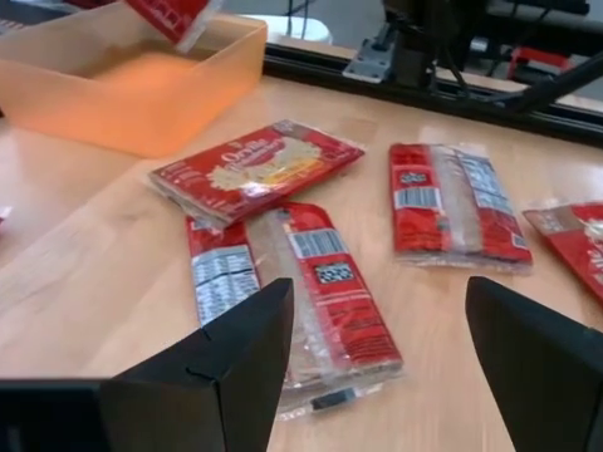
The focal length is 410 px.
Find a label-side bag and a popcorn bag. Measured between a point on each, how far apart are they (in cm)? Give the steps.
Label-side bag: pixel (457, 230), depth ~ 31.4 cm
Popcorn bag: pixel (229, 182), depth ~ 32.7 cm
Gap in the image plane ~ 18.4 cm
Depth gap = 32.7 - 31.4 = 1.3 cm
Straight-line distance = sqrt(gap in the image plane**2 + depth gap**2) = sqrt(18.4**2 + 1.3**2) = 18.4 cm
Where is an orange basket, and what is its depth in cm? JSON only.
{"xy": [94, 92], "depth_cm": 33.1}
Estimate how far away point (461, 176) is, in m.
0.37
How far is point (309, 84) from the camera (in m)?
0.54
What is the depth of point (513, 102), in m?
0.49
